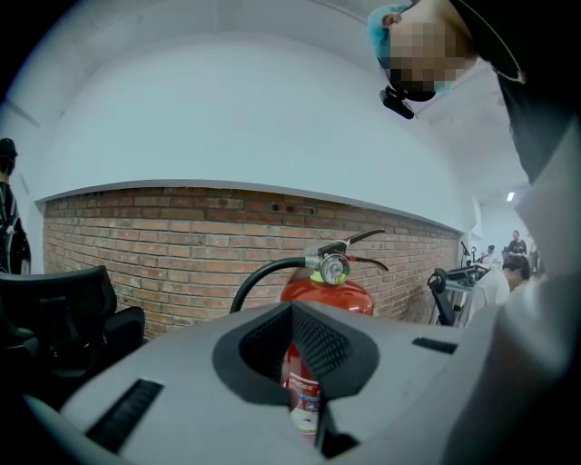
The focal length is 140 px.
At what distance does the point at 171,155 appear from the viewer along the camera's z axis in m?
0.408

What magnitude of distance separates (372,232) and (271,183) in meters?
0.432

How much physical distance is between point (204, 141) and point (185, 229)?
0.398 meters

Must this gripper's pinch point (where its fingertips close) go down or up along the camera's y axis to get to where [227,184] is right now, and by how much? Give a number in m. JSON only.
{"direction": "up", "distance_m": 0.251}

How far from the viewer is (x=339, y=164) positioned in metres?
0.613

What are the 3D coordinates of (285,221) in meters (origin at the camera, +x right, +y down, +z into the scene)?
(-0.019, -0.062, 0.675)

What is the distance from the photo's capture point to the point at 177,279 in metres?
0.522

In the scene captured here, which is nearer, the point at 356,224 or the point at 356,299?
the point at 356,299

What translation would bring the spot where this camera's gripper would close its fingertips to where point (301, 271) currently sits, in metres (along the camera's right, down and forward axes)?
(0.010, 0.000, 0.081)

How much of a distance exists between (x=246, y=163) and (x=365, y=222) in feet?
2.491

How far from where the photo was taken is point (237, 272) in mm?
601

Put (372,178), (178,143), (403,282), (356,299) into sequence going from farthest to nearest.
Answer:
(403,282), (372,178), (178,143), (356,299)

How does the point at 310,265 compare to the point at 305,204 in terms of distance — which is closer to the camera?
the point at 310,265

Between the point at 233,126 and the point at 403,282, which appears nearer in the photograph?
the point at 233,126

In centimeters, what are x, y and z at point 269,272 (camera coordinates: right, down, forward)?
(-2.5, 5.0, 16.8)

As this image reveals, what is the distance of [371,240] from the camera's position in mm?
820

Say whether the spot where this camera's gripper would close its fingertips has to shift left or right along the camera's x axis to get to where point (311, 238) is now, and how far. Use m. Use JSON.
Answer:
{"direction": "right", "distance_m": 0.110}

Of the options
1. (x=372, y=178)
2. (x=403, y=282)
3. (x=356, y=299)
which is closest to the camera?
(x=356, y=299)

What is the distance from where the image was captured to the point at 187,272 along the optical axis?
0.538 meters

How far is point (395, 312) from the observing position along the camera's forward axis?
2.877ft

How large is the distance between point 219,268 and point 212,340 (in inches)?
23.98

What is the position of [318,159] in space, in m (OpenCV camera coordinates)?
(0.134, -0.344, 0.581)

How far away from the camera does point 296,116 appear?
56.3cm

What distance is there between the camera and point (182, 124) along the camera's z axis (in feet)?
1.361

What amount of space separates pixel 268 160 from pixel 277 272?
19.92 inches

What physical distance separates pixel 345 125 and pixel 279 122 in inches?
15.97

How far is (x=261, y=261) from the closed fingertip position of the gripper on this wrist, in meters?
0.548
